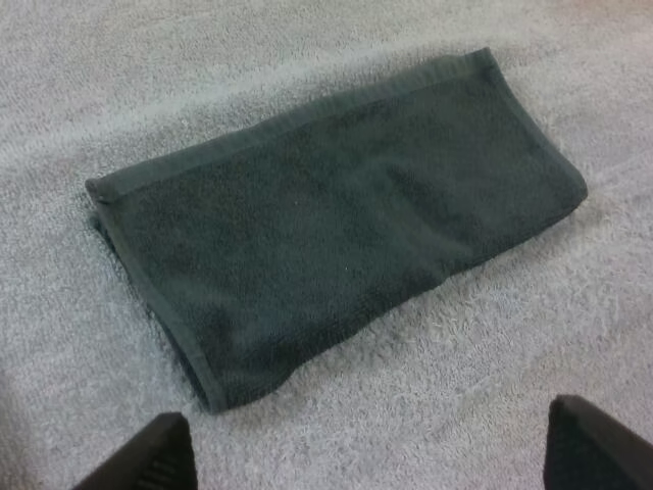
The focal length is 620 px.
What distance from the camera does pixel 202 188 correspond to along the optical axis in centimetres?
33.3

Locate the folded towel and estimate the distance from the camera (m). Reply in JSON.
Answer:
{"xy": [336, 219], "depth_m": 0.350}

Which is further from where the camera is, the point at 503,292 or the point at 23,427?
the point at 503,292

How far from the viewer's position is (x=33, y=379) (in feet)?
0.907

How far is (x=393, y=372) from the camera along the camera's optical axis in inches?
12.94

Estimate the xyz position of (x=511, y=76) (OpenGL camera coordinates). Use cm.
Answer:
(11.9, 12.5, -43.3)

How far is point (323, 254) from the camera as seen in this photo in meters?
0.339

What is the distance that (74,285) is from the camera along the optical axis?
29.6 centimetres

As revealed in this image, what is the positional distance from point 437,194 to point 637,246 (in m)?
0.145

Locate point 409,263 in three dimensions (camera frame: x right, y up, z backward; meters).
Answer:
(0.040, -0.004, -0.354)

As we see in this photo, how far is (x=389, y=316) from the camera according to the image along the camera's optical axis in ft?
1.113

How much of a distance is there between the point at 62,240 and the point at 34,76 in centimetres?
9.4

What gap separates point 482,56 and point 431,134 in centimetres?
8.2

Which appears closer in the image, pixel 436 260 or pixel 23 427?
pixel 23 427

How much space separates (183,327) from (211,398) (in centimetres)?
3.7

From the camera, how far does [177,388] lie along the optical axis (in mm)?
293

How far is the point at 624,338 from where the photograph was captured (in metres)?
0.383
